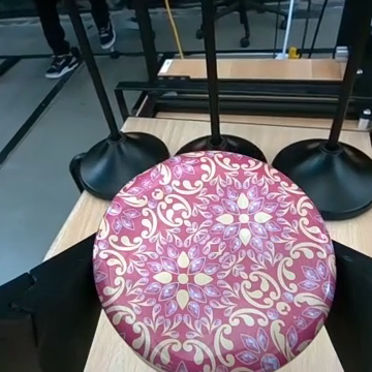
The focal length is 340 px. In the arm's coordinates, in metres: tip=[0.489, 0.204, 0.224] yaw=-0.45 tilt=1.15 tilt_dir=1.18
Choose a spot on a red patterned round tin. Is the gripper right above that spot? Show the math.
Red patterned round tin: pixel (215, 257)
Going straight down, the gripper lands at: (206, 247)
Gap right in the image ≈ 0.002 m
Gap up in the image ≈ -0.017 m
Image right, in the arm's axes = (cos(yaw), sin(yaw)) = (cos(-0.45), sin(-0.45)) = (0.900, -0.435)
Image up, in the arm's axes = (-sin(yaw), cos(yaw)) = (0.435, 0.900)
Move = gap right · image right + gap up · image up = 0.002 · (0.900, -0.435) + (-0.017) · (0.435, 0.900) = (-0.006, -0.016) m
Goal = tip + move = (0.489, 0.204) + (-0.006, -0.016) = (0.483, 0.188) m
Distance to move = √((-0.006)² + (-0.016)²) = 0.017 m
Lined up (within 0.02 m)? 0.017 < 0.02, so yes
